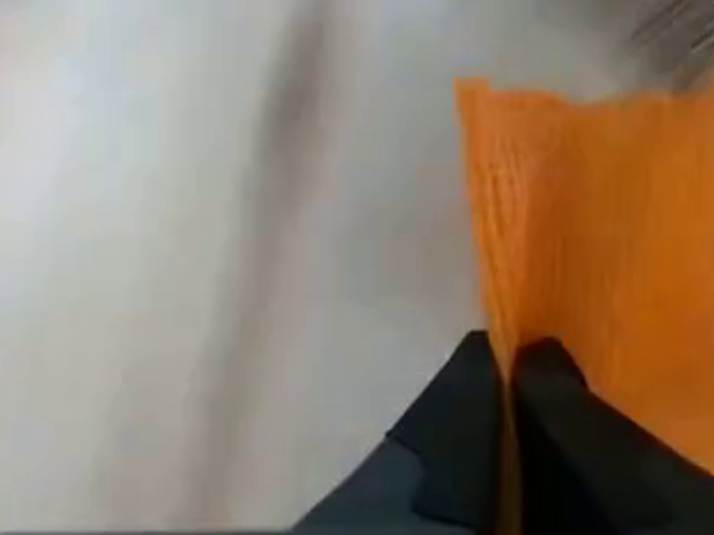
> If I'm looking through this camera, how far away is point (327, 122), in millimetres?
The camera is 96 millimetres from point (327, 122).
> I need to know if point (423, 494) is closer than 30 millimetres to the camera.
No.
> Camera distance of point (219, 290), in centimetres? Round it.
The camera is 9 centimetres from point (219, 290).
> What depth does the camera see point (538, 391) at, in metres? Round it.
The camera is 0.09 metres from point (538, 391).
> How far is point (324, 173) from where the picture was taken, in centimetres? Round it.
Depth: 9 centimetres.
